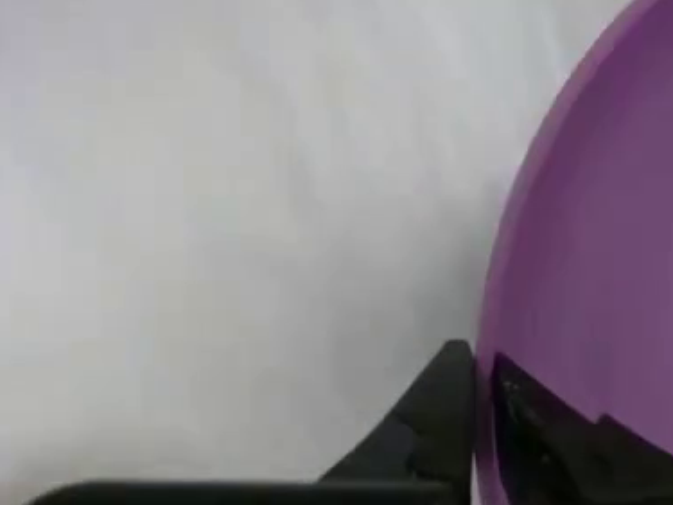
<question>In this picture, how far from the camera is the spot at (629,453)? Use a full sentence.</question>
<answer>The estimated depth of the spot at (629,453) from the camera is 60 millimeters.</answer>
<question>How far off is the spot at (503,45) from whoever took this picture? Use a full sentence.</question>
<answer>Relative to the camera, the spot at (503,45) sits at a depth of 167 millimeters.</answer>
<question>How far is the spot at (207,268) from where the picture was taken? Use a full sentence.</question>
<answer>The spot at (207,268) lies at roughly 199 millimeters from the camera.</answer>
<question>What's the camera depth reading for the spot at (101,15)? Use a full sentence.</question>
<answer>Judging by eye, the spot at (101,15) is 212 millimeters from the camera.</answer>
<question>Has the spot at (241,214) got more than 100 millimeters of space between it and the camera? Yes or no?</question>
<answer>Yes</answer>
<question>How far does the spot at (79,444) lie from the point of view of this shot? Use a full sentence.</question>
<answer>The estimated depth of the spot at (79,444) from the camera is 213 millimeters.</answer>
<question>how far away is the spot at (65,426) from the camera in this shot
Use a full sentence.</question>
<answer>Seen from the camera, the spot at (65,426) lies at a depth of 215 millimeters.</answer>
